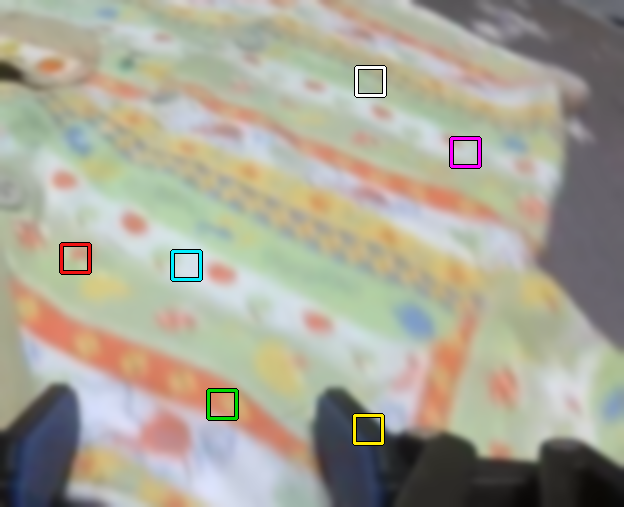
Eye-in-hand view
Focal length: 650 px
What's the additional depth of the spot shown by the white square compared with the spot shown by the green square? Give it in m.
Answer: 0.148
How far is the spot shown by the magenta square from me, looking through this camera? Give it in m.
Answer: 0.278
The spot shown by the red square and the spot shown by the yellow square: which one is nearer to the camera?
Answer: spot shown by the yellow square
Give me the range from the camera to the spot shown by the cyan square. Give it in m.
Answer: 0.202
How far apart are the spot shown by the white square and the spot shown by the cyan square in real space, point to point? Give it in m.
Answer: 0.156
